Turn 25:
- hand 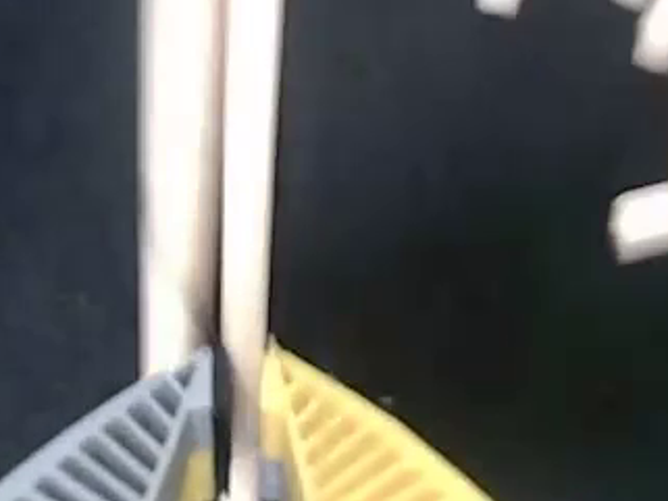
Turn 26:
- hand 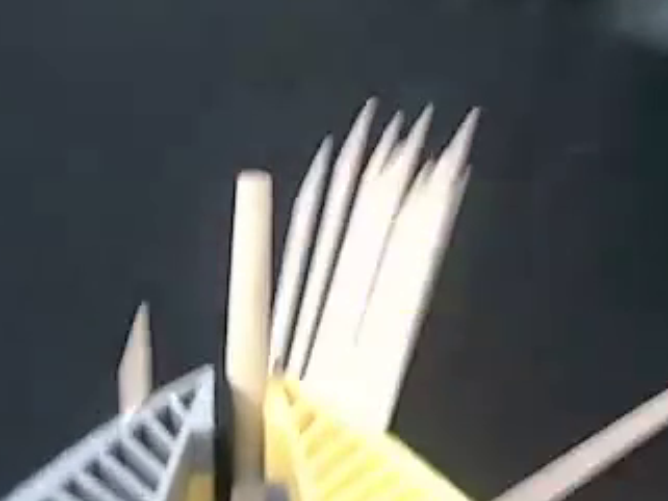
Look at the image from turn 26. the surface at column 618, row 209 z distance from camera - 0.432 meters
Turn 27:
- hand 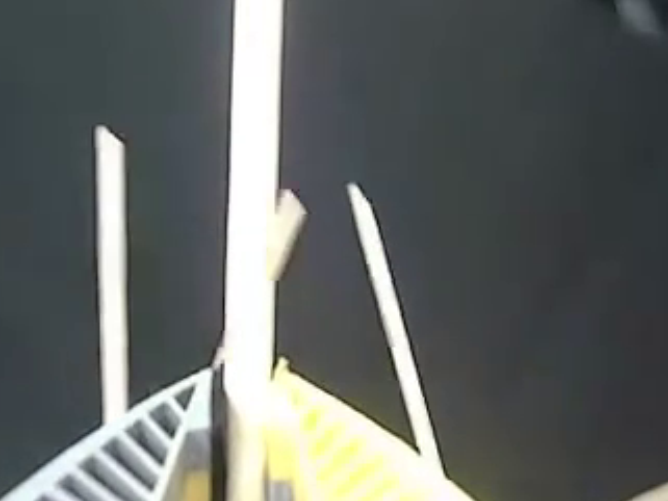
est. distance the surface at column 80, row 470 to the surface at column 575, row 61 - 0.392 meters
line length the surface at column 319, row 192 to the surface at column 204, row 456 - 0.297 meters
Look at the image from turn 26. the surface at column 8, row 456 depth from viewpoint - 0.384 meters
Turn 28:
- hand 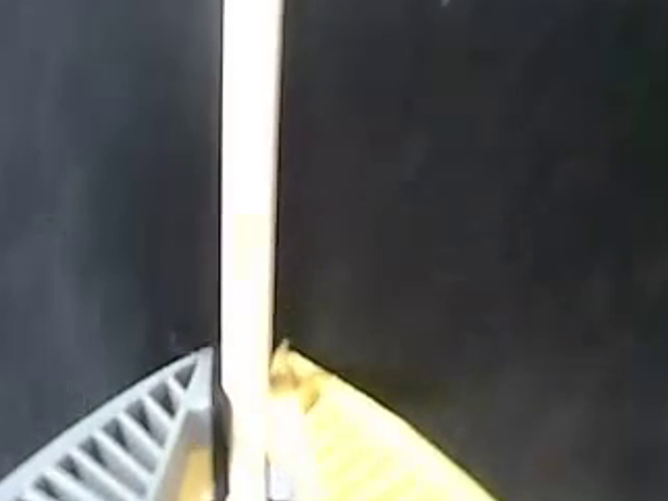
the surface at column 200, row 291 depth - 0.116 meters
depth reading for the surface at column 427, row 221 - 0.112 meters
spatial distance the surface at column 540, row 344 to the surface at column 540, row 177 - 0.023 meters
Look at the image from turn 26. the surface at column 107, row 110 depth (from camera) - 0.460 meters
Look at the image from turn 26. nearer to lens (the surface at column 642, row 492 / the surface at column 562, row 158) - the surface at column 642, row 492
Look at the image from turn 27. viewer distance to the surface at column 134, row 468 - 0.111 meters
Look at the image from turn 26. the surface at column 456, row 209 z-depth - 0.433 meters
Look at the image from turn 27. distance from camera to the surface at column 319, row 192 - 0.411 meters
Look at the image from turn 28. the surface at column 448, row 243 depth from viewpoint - 0.114 meters
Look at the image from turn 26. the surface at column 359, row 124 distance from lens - 0.453 meters
